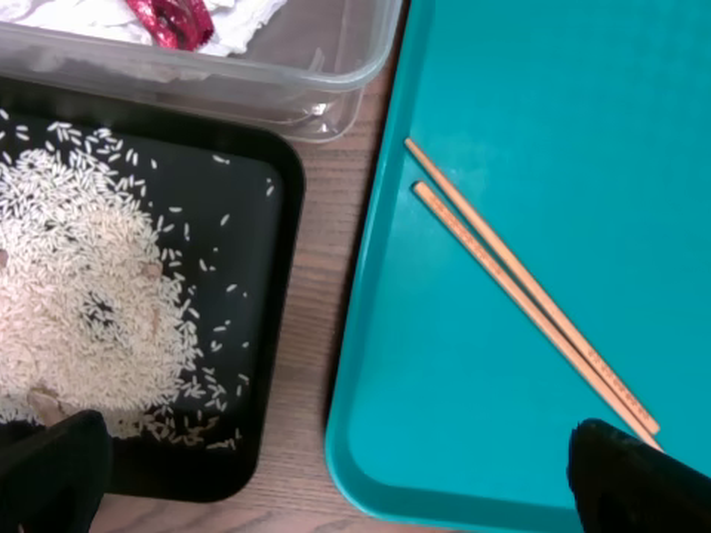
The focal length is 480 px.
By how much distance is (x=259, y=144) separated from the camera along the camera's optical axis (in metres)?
0.247

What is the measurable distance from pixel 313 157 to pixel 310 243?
1.91 inches

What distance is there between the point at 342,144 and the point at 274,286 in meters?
0.089

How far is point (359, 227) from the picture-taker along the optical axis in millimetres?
280

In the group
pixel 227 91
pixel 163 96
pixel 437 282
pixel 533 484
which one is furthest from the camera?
pixel 533 484

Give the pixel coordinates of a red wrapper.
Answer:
(169, 17)

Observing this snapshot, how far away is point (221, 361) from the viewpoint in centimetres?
27.1

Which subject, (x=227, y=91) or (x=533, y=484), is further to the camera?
(x=533, y=484)

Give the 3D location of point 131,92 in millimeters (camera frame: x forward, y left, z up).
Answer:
(245, 116, 90)

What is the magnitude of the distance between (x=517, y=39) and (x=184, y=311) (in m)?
0.247

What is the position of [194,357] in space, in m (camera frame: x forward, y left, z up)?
(0.268, 0.091, -0.051)

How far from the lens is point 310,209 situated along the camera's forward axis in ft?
0.900

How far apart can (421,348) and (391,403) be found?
37 mm

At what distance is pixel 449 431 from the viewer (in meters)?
0.297

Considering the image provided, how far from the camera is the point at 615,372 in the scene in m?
0.309

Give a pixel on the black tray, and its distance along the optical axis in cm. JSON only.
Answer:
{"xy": [268, 295], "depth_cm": 27.2}

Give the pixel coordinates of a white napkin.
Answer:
(245,17)

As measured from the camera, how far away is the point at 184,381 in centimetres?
26.8

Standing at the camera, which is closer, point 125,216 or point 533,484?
point 125,216

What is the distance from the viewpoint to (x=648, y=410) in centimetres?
31.5
